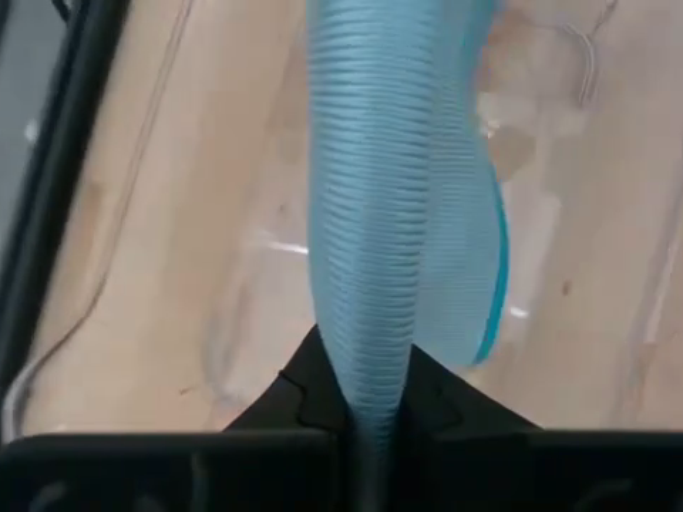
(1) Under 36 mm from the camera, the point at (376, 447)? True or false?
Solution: false
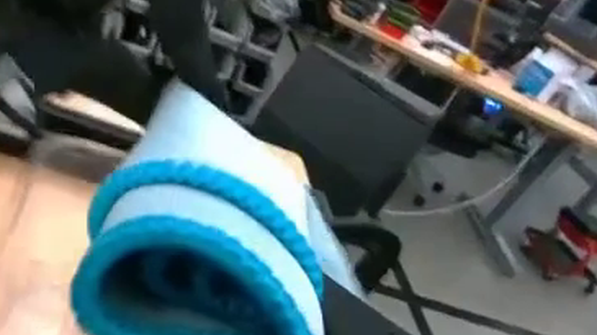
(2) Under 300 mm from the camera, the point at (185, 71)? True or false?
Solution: true
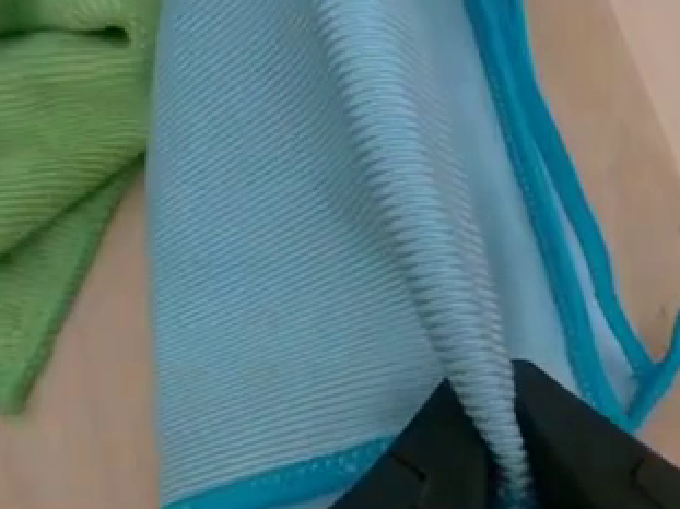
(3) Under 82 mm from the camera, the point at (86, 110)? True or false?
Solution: false
